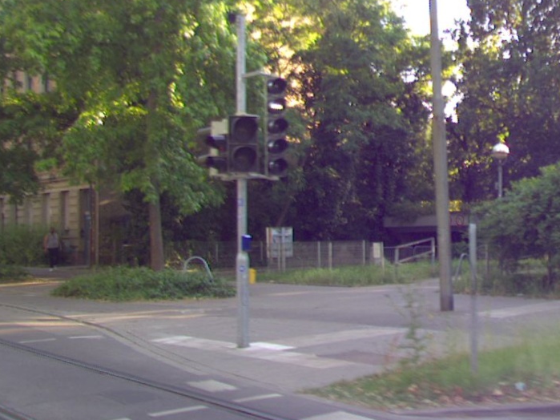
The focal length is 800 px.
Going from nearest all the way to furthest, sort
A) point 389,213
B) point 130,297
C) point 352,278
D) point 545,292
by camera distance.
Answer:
point 545,292, point 130,297, point 352,278, point 389,213

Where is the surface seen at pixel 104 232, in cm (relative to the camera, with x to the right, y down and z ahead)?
(-774, 104, 3941)

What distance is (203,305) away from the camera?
18019mm

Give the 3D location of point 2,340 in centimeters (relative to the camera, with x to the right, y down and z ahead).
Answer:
(-387, 183, 1267)

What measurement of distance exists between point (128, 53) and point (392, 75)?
1811 cm

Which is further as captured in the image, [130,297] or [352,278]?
[352,278]

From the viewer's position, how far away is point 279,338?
11711 mm

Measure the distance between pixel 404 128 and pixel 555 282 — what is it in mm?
17447

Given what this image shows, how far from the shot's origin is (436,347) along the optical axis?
9105 mm

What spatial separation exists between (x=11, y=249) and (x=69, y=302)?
23535mm

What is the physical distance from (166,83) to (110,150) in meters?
3.54

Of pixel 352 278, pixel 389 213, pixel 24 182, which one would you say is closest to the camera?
pixel 352 278

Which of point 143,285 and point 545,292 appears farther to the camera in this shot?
point 143,285

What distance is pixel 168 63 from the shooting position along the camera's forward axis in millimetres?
23751

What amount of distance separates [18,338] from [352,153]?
26.7m

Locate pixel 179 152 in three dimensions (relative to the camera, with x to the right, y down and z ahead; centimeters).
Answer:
(-272, -159, 2412)

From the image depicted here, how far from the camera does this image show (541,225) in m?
17.3

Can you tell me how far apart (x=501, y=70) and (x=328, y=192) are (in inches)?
383

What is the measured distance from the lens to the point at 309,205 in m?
38.7

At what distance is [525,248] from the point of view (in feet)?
60.3

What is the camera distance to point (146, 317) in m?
15.9

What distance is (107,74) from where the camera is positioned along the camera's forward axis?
23.2 meters

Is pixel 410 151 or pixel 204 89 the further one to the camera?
pixel 410 151
